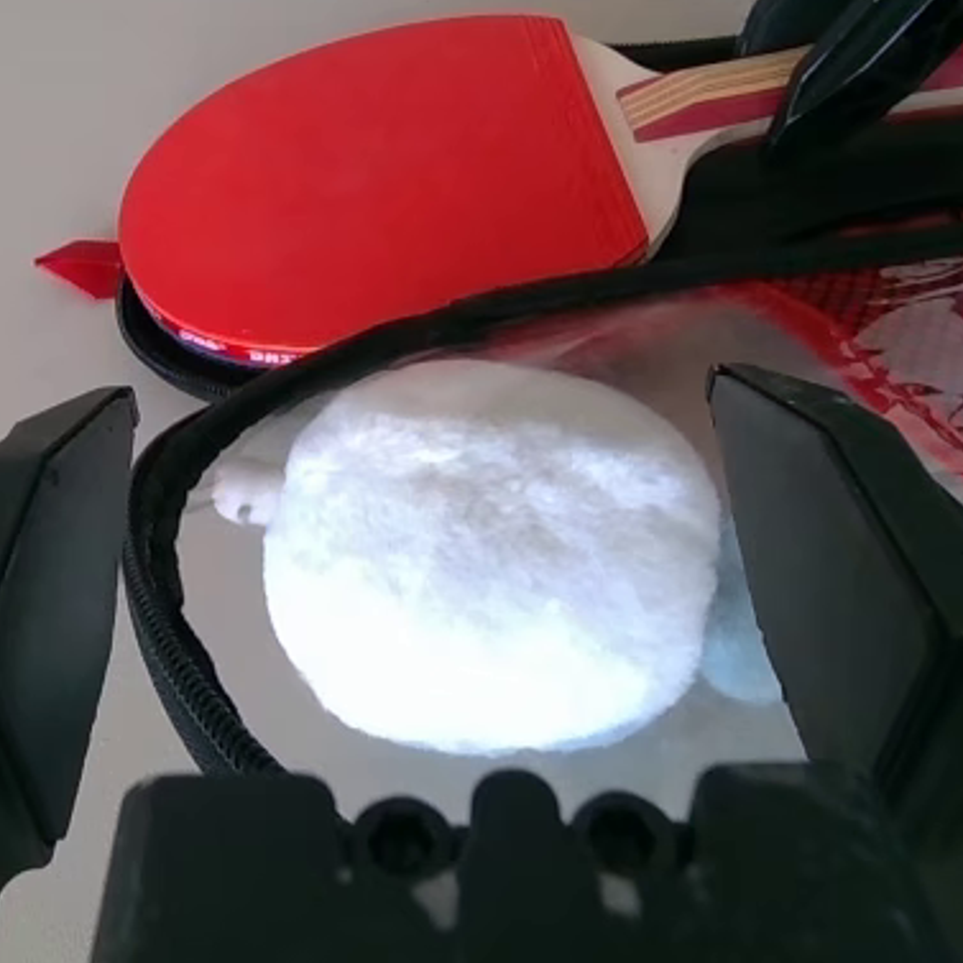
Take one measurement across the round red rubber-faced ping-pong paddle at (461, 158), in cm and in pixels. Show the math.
Real size ≈ 20.8 cm
Endpoints: (121, 255), (798, 62)
Size in the image = √((798 - 121)² + (255 - 62)²) = 704 px
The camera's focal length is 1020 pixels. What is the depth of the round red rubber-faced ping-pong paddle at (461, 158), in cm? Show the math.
Depth = focal length × real size / size in the image = 1020 × 20.8 / 704 = 30.1 cm
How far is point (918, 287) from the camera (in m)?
0.249
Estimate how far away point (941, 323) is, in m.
0.241
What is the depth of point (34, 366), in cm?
29.9
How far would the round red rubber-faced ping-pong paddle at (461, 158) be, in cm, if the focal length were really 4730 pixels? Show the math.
Depth = focal length × real size / size in the image = 4730 × 20.8 / 704 = 139.8 cm
